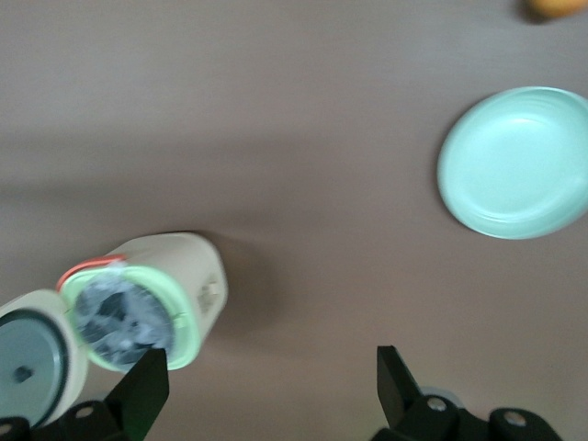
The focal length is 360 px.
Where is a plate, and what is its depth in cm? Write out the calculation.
Pixel: (513, 164)
Edge pixels: (512, 89), (512, 238)
Size in the image = 238 − 89 = 149 px
True size ≈ 19.9 cm
Distance = focal length × true size / size in the image = 360 × 19.9 / 149 = 48.1 cm
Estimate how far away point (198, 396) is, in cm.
72.4
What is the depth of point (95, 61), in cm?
51.8
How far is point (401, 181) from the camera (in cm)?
51.0
